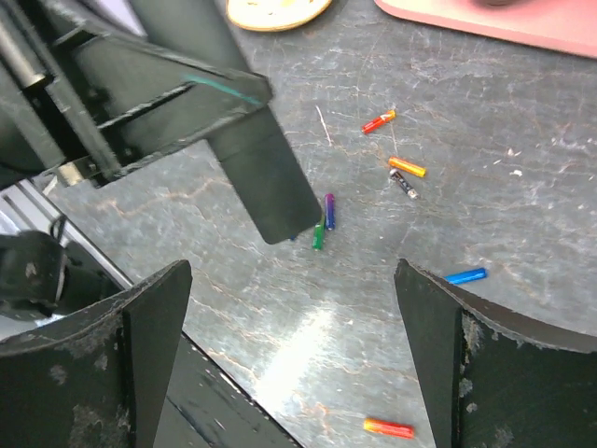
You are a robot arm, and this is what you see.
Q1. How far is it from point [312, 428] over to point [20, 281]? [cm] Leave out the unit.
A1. 32

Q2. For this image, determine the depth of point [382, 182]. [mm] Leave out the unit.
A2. 421

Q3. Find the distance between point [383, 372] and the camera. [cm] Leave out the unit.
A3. 35

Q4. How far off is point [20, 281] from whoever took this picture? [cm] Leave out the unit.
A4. 36

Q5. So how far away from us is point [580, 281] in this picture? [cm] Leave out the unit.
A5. 33

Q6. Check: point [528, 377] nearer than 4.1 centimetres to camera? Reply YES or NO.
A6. NO

